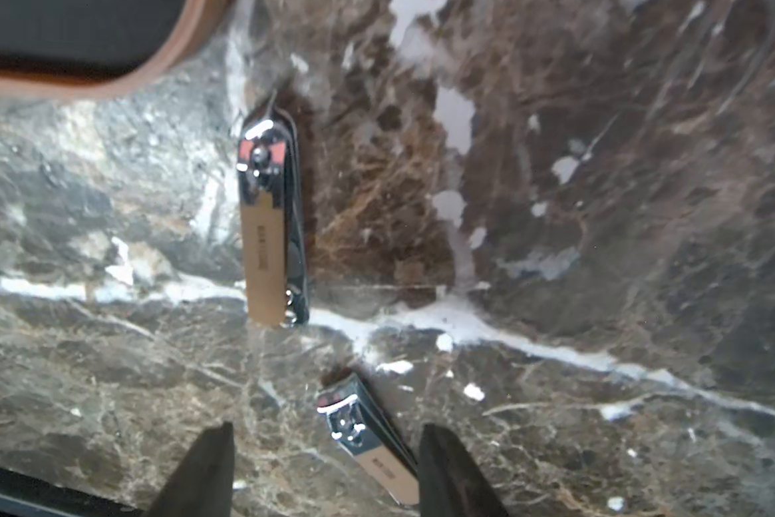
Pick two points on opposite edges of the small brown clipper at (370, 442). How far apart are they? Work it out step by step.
Real size ~ 1.6 cm
Edges: (352, 455), (396, 427)
Size in pixels = sqrt((396 - 352)**2 + (455 - 427)**2) = 52 px
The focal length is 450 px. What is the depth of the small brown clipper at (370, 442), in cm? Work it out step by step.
Depth = focal length * real size / size in pixels = 450 * 1.6 / 52 = 13.8 cm
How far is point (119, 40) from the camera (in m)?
0.085
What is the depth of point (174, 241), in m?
0.117
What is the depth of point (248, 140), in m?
0.099
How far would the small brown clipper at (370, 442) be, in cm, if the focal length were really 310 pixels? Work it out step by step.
Depth = focal length * real size / size in pixels = 310 * 1.6 / 52 = 9.5 cm
